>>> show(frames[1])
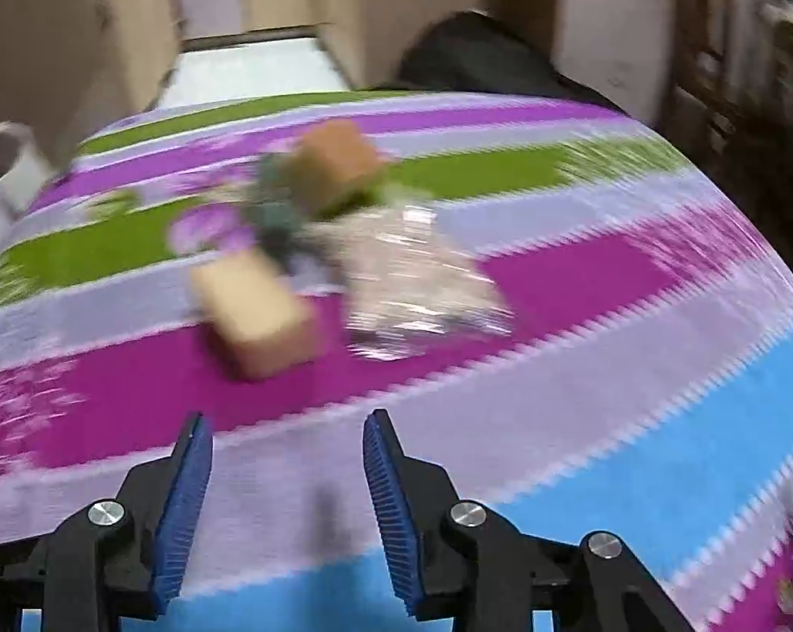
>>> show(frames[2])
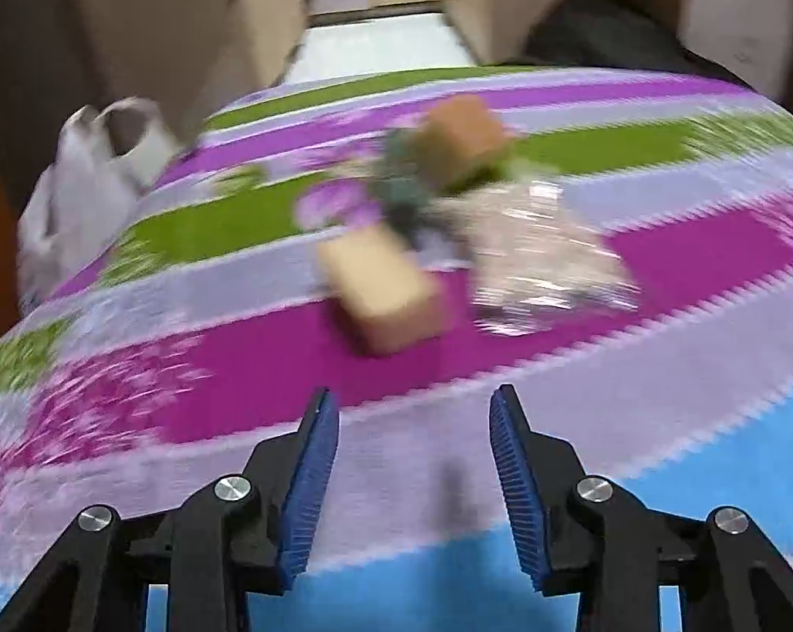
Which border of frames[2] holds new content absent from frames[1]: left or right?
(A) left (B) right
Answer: A
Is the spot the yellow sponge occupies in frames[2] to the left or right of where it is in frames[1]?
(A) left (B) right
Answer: B
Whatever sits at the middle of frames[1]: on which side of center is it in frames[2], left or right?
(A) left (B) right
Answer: B
